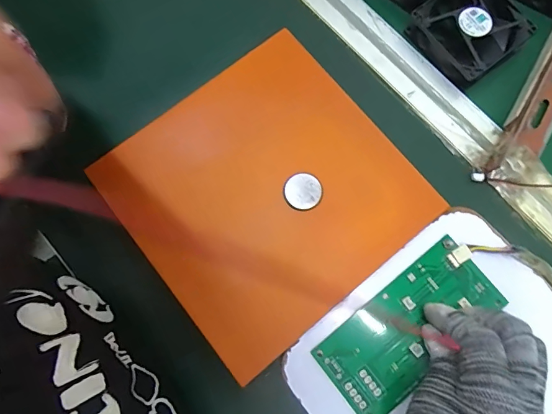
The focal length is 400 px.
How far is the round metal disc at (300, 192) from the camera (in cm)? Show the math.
Edge pixels: (282, 191), (323, 191)
Physical size ≈ 3.1 cm
Size in pixels = 323 − 282 = 41 px
Depth = focal length × physical size ÷ size in pixels = 400 × 3.1 ÷ 41 = 30.2 cm
